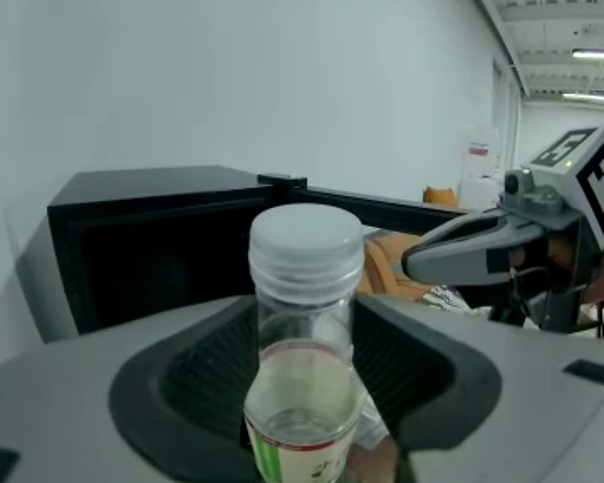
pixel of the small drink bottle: [304, 373]
